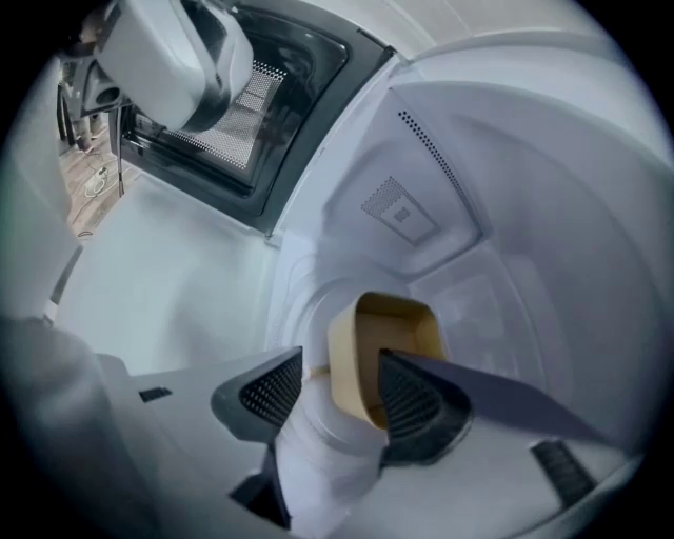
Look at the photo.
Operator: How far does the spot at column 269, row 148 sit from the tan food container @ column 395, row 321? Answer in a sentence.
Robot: The distance of the tan food container @ column 395, row 321 from the spot at column 269, row 148 is about 22.1cm.
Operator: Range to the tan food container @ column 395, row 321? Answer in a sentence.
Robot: Relative to the camera, the tan food container @ column 395, row 321 sits at a depth of 16.7cm.
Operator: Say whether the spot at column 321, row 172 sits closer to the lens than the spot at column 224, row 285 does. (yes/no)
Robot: yes
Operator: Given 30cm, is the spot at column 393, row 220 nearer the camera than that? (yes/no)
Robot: yes
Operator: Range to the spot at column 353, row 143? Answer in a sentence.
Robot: Along the camera's viewing axis, the spot at column 353, row 143 is 11.0cm out.
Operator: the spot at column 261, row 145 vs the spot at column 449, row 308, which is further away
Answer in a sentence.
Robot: Between the spot at column 449, row 308 and the spot at column 261, row 145, the one that lies farther from the camera is the spot at column 449, row 308.
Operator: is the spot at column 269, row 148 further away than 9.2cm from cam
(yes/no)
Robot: yes
